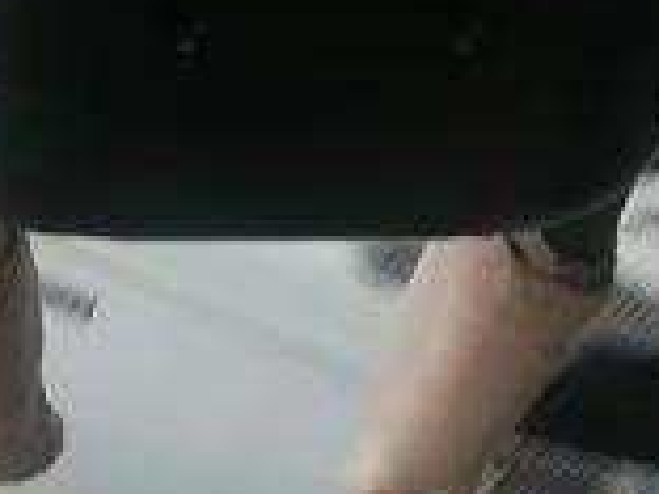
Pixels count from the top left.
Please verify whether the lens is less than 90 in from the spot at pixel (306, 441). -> yes
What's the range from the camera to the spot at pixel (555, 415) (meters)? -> 0.427 m
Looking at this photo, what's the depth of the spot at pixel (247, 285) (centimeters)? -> 118.6 cm
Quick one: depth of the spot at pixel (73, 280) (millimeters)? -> 1162 mm
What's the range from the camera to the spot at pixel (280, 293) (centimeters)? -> 118.6 cm
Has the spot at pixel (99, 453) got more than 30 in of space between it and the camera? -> yes
